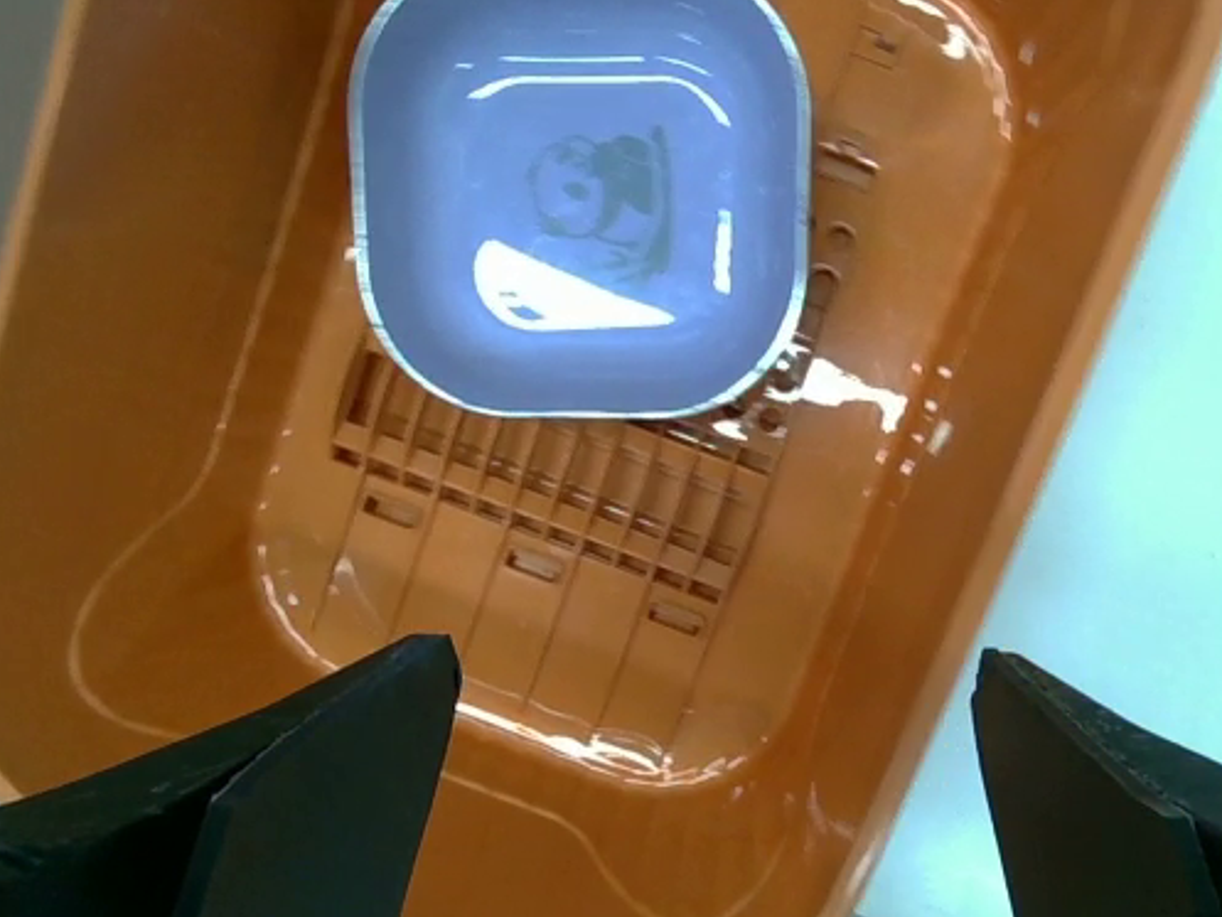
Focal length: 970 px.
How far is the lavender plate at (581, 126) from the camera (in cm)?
31.5
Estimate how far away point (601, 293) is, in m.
0.348
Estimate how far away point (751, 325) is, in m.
0.329
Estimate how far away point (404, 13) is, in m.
0.301
